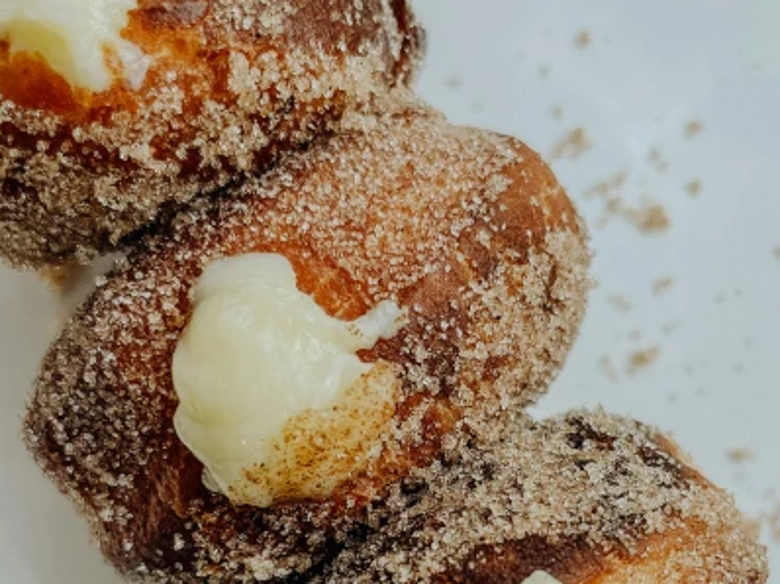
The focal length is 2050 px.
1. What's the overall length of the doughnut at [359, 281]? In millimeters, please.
75
